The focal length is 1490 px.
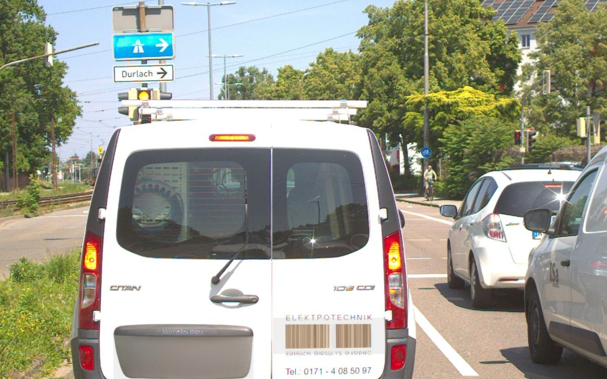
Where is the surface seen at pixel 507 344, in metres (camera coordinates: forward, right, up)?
(13.12, 1.80, -1.36)

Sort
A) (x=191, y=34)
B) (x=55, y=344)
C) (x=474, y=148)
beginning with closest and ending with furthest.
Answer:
(x=55, y=344) → (x=191, y=34) → (x=474, y=148)

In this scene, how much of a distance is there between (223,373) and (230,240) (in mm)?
1601

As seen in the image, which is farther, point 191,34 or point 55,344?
point 191,34

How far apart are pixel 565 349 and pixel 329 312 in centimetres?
459

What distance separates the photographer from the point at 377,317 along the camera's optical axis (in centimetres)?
732

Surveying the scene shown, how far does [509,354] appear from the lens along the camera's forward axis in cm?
1242

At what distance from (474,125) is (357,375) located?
225ft

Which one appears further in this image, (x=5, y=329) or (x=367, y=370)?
(x=5, y=329)

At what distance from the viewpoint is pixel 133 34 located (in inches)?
1150

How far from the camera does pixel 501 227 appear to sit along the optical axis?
15.8 m

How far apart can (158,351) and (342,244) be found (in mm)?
1112

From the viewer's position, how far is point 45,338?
37.0 feet

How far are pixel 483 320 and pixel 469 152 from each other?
197ft

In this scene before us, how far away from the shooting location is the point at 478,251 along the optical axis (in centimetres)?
1676

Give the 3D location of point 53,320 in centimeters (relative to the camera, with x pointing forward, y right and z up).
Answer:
(1245, -209, -108)

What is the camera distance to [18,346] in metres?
10.3

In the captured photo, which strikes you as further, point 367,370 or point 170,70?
point 170,70

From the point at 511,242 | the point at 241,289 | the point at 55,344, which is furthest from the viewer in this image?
the point at 511,242

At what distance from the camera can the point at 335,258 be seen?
7.26 meters

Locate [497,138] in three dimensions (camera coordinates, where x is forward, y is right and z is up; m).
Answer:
(71.05, 9.28, 2.42)

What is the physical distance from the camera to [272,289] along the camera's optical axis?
23.7 ft

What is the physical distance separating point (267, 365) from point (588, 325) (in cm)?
344
